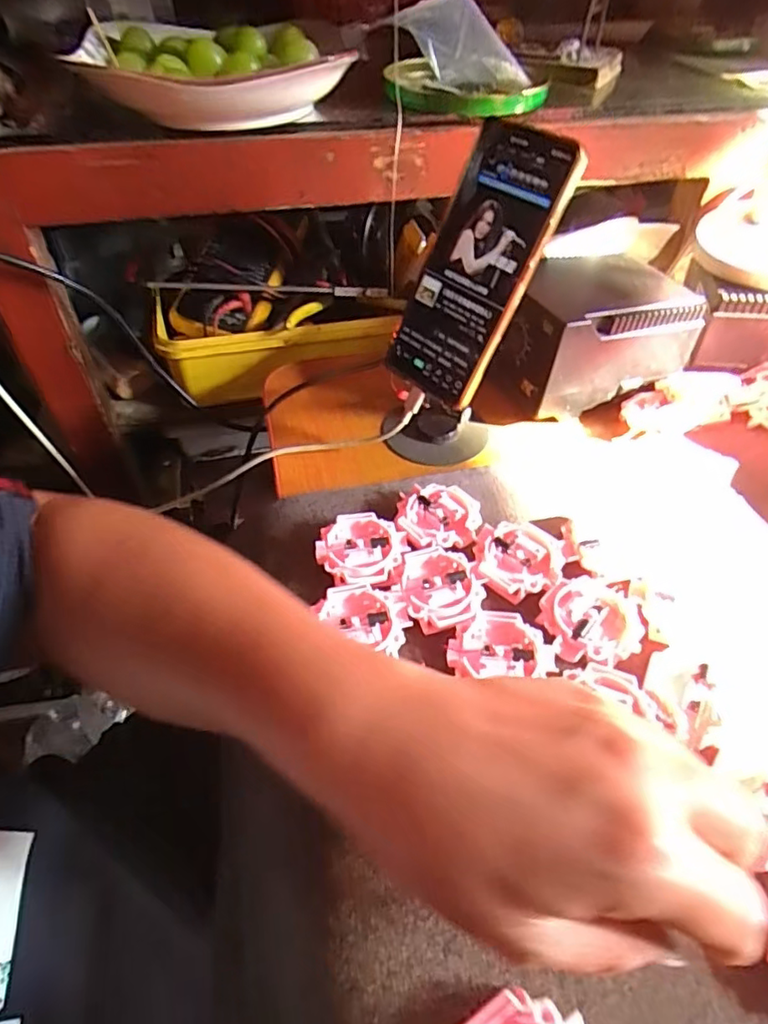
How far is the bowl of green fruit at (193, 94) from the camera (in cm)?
40.9
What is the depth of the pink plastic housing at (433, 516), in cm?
38.2
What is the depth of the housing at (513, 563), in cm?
35.9
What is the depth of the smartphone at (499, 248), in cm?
37.3
